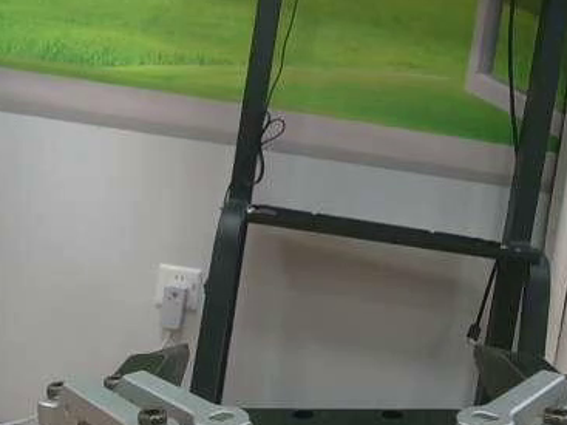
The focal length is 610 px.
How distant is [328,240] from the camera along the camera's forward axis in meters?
1.21

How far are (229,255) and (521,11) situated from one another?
76.6 centimetres

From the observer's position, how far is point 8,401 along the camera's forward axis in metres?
1.23

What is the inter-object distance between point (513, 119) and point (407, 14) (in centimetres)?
29.4

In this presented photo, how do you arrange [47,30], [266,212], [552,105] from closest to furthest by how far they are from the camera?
[266,212] < [552,105] < [47,30]

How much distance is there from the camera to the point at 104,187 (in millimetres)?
1202

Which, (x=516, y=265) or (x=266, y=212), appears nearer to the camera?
(x=266, y=212)

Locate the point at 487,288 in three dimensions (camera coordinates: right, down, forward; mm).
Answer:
(379, 142, 1112)

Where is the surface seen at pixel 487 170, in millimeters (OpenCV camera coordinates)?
(413, -84, 1216)

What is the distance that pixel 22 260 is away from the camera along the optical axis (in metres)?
1.21

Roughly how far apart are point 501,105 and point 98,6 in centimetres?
81.6

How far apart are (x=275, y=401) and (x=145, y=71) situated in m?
0.71

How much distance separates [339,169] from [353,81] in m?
0.18

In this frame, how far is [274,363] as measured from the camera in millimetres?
1235

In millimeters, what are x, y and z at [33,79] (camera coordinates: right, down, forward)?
(-483, -256, 1184)

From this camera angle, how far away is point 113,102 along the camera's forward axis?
1.19 m

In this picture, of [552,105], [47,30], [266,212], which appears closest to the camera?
[266,212]

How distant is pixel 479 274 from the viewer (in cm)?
122.9

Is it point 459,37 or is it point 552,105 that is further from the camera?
point 459,37

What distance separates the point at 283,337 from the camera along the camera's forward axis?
123.2 cm

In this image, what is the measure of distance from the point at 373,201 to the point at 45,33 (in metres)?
0.72

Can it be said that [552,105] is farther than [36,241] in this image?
No

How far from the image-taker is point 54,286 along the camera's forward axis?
3.984 feet
